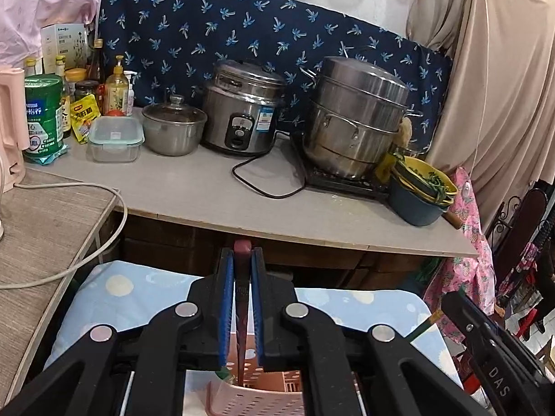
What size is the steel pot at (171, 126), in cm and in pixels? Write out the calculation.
True size ≈ 17.2 cm
Opposite edges: (173, 94), (177, 155)
Size in pixels = √((177 − 173)² + (155 − 94)²) = 61 px
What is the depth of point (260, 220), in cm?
60.0
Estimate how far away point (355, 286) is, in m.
0.882
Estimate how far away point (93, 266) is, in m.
0.459
